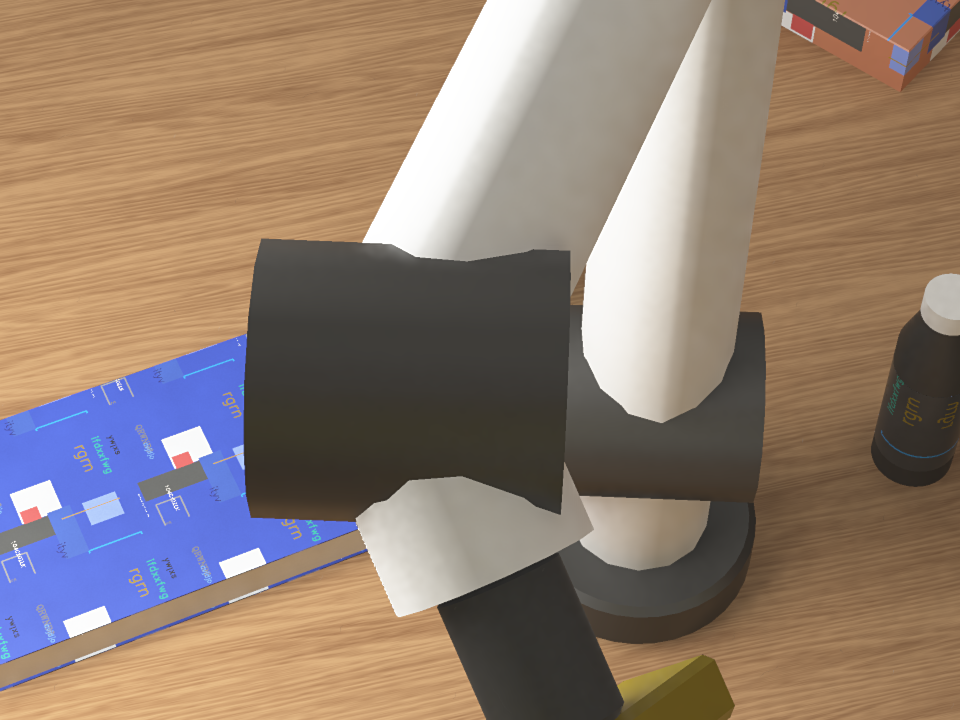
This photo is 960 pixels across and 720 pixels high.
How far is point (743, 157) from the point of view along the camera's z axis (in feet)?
3.511

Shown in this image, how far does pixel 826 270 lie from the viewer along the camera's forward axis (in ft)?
4.784

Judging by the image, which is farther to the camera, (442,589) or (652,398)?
(652,398)

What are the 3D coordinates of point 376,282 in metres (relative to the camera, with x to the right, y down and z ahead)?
(-0.034, -0.025, 0.812)

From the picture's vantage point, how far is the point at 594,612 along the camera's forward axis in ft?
4.218

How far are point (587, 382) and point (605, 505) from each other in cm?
9.2

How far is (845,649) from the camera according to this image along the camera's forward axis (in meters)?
1.307

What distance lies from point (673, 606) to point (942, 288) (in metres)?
0.213

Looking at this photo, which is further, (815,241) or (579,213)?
(815,241)

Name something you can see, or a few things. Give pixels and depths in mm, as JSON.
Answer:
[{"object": "bottle", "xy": [923, 392], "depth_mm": 1301}]

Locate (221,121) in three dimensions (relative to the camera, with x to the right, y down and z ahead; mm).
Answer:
(-158, -145, 1520)

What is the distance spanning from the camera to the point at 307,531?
1314mm

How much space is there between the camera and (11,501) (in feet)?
4.340

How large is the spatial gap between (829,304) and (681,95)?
43.7 cm

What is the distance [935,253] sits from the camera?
1.467 meters

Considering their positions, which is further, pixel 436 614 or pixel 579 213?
pixel 436 614

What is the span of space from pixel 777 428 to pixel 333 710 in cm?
30.1

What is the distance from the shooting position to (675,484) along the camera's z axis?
120.8 cm
